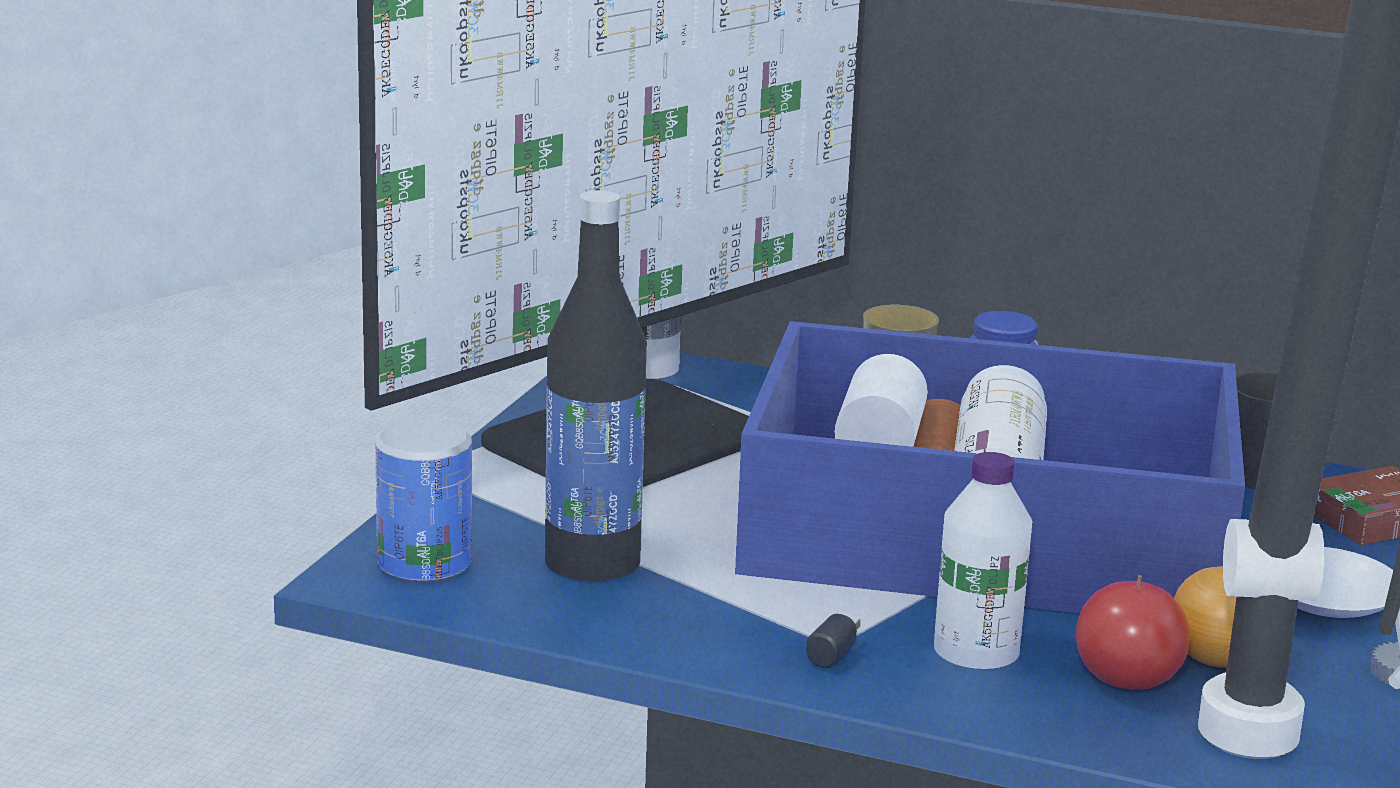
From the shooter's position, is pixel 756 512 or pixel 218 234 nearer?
pixel 756 512

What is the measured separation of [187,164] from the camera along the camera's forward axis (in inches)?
180.04

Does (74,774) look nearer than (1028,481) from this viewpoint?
No

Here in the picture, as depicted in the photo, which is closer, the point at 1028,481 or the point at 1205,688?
the point at 1205,688

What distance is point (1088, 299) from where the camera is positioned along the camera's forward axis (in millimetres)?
2361

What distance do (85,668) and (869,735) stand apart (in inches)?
73.24

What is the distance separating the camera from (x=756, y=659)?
1726 mm

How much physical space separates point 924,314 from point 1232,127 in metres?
0.380

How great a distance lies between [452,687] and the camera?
10.570 ft

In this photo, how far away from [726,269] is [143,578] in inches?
65.54

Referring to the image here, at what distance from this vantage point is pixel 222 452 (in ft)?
12.902

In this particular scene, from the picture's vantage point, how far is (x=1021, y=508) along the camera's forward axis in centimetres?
170.2

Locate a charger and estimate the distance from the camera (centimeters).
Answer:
[832,640], 170.3 centimeters

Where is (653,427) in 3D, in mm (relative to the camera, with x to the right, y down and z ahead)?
(-41, 30, 2096)

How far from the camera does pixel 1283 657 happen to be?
5.270 feet

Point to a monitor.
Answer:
[565,120]

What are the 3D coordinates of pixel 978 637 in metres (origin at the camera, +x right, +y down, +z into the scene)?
(0.203, 0.178, 1.716)

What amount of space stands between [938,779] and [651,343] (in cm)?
69.0

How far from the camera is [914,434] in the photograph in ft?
6.194
